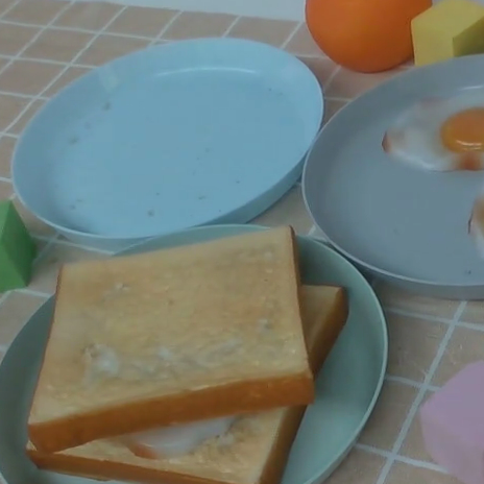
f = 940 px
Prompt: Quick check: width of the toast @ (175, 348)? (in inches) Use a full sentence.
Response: Side to side, the width of the toast @ (175, 348) is about 4.5 inches.

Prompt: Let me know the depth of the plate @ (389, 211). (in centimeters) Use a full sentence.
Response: The camera is separated from the plate @ (389, 211) by 50.3 centimeters.

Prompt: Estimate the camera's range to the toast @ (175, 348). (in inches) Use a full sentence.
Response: The z-distance from the camera to the toast @ (175, 348) is 15.9 inches.

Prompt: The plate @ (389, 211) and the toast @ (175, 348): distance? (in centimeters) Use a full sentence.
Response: The distance from the plate @ (389, 211) to the toast @ (175, 348) is 15.8 centimeters.

